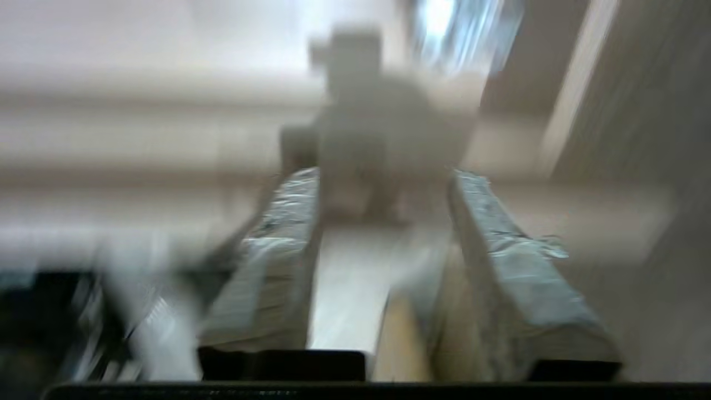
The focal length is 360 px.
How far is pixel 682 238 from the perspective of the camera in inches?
10.91

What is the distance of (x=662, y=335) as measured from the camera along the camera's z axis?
0.979 feet

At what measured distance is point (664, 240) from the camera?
29.1 cm

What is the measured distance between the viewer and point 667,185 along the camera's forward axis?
0.284m

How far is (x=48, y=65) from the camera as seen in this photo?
0.291 m

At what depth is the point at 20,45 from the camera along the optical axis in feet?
0.927

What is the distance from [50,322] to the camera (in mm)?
481

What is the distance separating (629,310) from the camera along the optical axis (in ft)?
1.068
